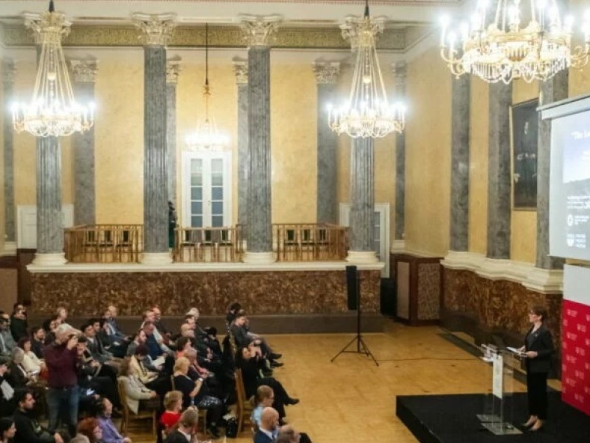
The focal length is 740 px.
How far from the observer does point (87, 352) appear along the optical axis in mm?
9061

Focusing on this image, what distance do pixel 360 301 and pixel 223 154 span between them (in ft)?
22.1

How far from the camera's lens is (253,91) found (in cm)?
1414

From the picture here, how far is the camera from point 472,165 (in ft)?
45.6

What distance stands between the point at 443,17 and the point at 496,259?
5.88 m

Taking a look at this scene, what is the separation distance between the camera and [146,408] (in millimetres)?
8189

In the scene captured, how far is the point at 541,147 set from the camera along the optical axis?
1045 cm

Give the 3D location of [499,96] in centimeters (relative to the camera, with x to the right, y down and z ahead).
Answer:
(329, -201, 1218)

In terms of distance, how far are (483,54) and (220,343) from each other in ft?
24.2

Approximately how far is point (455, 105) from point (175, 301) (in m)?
6.47

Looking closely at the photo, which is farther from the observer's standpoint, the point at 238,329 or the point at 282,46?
the point at 282,46

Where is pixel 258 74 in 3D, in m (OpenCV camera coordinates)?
(-0.70, -2.80, 14.10)

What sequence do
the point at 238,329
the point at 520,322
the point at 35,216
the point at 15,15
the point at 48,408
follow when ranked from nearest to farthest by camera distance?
the point at 48,408, the point at 238,329, the point at 520,322, the point at 15,15, the point at 35,216

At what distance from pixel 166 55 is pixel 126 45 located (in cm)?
249

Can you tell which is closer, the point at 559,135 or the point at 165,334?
the point at 559,135

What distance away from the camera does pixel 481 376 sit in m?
10.6

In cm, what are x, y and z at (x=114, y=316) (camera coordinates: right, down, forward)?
(-276, 145, 1108)

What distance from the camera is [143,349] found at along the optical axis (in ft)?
30.3

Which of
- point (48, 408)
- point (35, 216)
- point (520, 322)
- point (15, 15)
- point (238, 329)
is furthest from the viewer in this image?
point (35, 216)

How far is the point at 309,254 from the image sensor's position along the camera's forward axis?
14693 mm

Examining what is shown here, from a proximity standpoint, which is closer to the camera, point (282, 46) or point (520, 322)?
point (520, 322)

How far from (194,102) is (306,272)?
249 inches

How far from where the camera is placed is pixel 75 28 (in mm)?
16639
